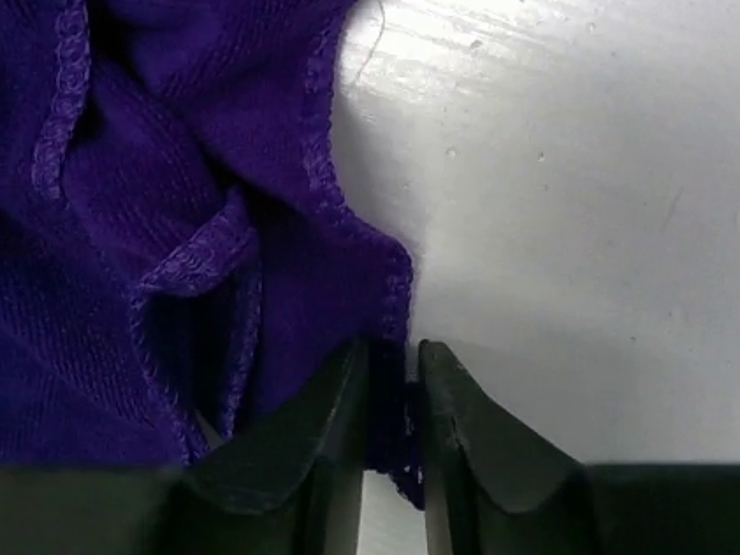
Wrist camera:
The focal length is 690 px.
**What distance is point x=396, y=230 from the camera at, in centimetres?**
14.4 cm.

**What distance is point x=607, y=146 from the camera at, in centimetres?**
13.2 cm.

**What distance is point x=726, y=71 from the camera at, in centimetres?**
12.5 cm.

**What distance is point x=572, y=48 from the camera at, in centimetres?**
12.9 cm.

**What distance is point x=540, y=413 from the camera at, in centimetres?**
14.8 cm.

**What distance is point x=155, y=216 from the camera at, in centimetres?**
12.1 cm.

